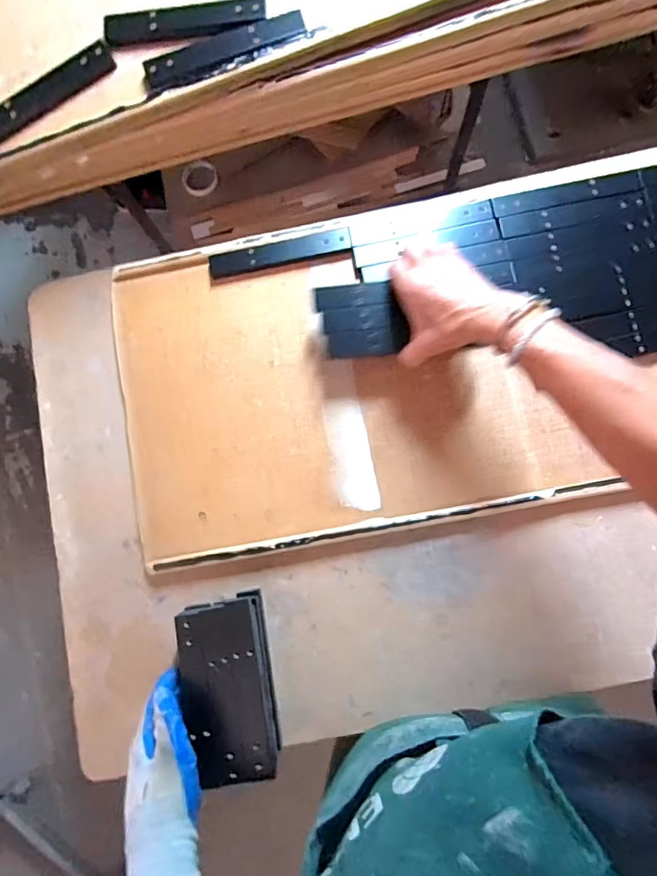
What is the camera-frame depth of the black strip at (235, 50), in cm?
51.2
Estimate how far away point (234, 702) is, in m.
0.52
